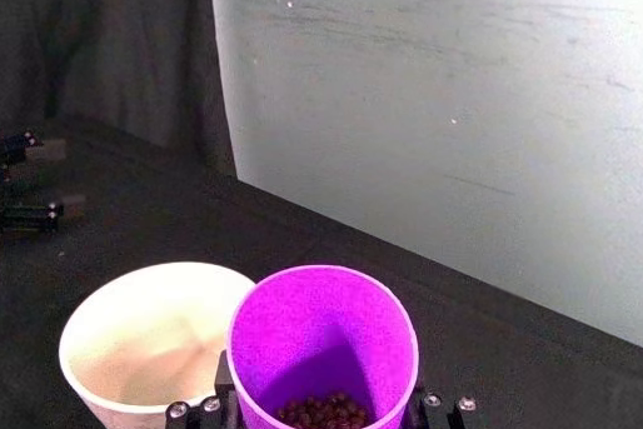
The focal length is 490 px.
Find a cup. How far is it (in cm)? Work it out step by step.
Pixel: (143, 342)
Edge pixels: (94, 412), (215, 266)
Size in the image = √((215 − 94)² + (412 − 266)²) = 190 px
Physical size ≈ 12.9 cm
Distance from the camera = focal length × physical size ÷ size in the image = 490 × 12.9 ÷ 190 = 33.3 cm
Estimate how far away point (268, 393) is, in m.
0.165
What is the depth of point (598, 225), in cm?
66.1
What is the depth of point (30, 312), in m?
0.433
